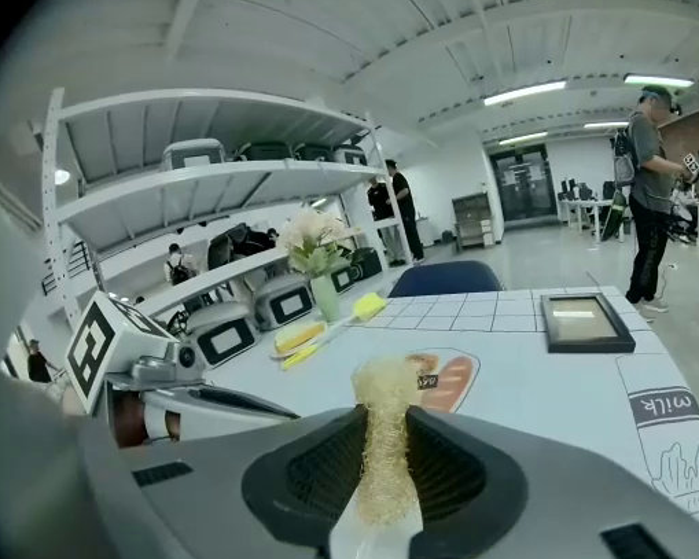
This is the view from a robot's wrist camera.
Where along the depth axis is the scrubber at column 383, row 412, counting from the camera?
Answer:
About 90mm.
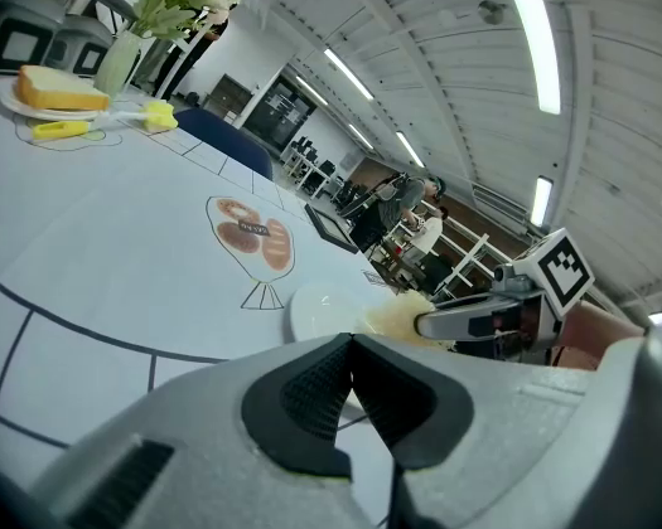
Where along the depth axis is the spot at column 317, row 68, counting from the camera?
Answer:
About 3028mm.
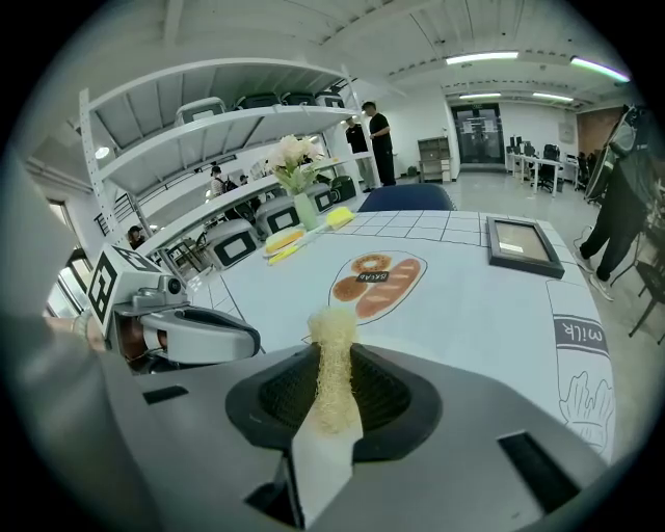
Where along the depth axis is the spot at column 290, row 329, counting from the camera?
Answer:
About 195mm.
